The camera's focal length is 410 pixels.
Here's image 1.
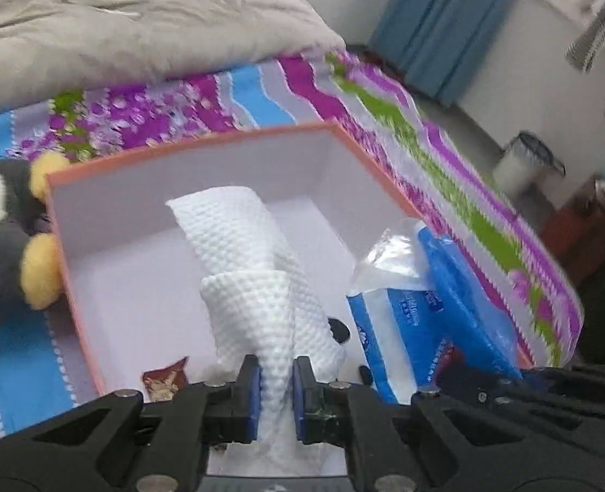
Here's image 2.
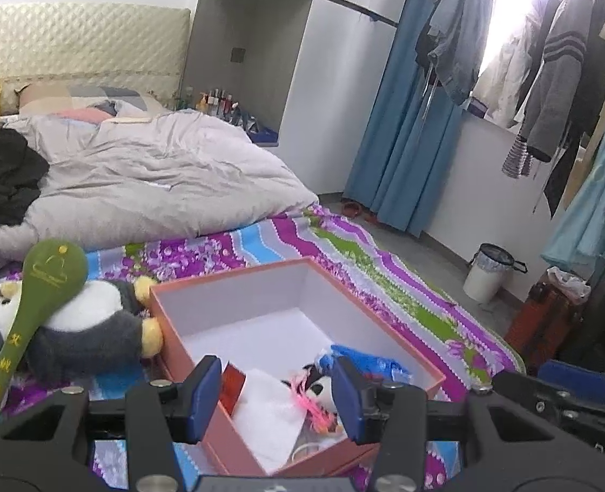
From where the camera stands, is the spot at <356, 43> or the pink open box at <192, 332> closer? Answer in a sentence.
Of the spot at <356, 43> and the pink open box at <192, 332>, the camera is closer to the pink open box at <192, 332>.

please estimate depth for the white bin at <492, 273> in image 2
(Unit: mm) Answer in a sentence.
Measured from the camera, the white bin at <492, 273> in image 2 is 2104mm away.

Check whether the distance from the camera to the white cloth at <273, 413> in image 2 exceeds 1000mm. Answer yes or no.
No.

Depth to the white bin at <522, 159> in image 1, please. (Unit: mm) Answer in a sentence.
The depth of the white bin at <522, 159> in image 1 is 1757mm.

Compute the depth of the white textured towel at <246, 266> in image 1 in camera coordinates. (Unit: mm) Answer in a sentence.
From the lens, the white textured towel at <246, 266> in image 1 is about 154mm away.

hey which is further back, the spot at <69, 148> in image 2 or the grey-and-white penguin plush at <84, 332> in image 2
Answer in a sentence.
Out of the spot at <69, 148> in image 2 and the grey-and-white penguin plush at <84, 332> in image 2, the one further from the camera is the spot at <69, 148> in image 2.

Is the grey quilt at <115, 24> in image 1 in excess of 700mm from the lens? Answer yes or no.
No.

